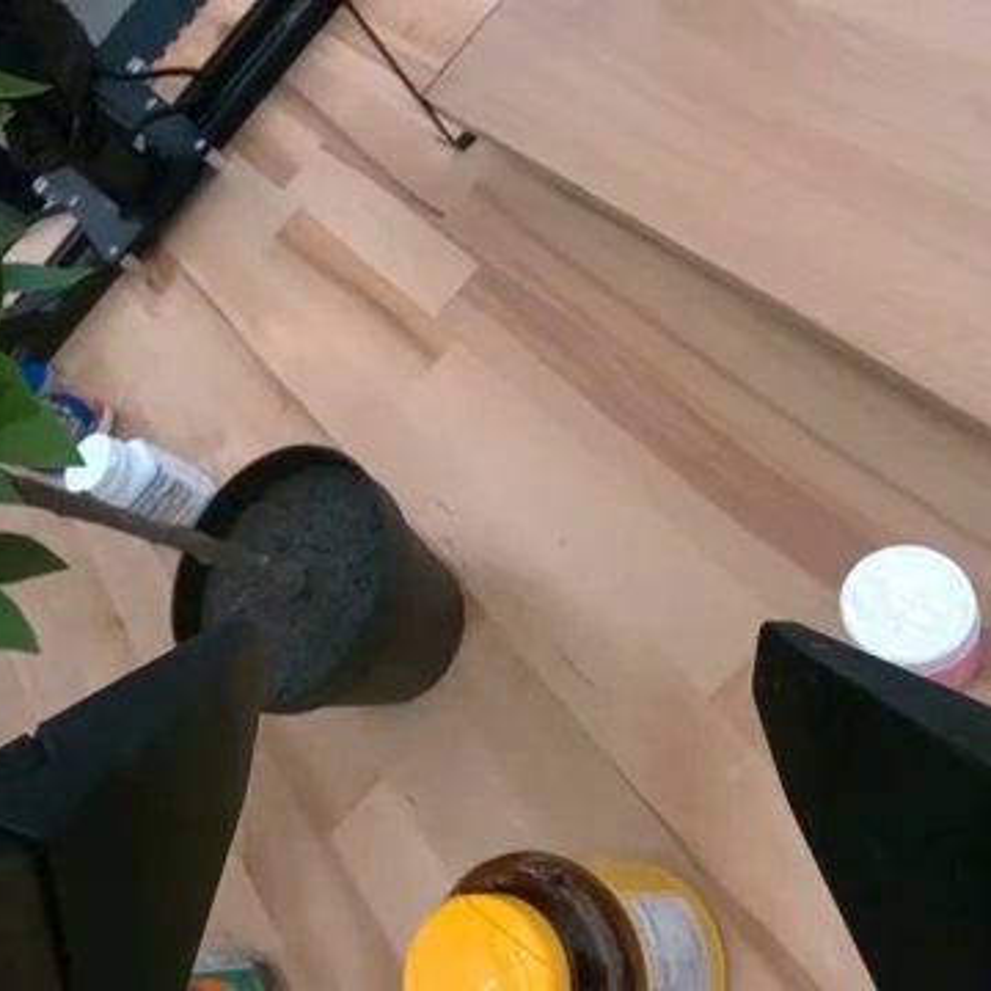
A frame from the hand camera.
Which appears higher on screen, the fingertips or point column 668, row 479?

point column 668, row 479

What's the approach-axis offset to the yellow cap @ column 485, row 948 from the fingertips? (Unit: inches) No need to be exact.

4 inches

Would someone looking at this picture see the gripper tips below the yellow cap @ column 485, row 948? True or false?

false

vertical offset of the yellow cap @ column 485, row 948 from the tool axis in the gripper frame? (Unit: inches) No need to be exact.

6 inches down

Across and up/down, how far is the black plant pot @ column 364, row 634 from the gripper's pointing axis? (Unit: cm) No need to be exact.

4 centimeters to the left, 12 centimeters down

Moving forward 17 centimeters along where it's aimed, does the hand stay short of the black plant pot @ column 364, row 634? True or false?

true

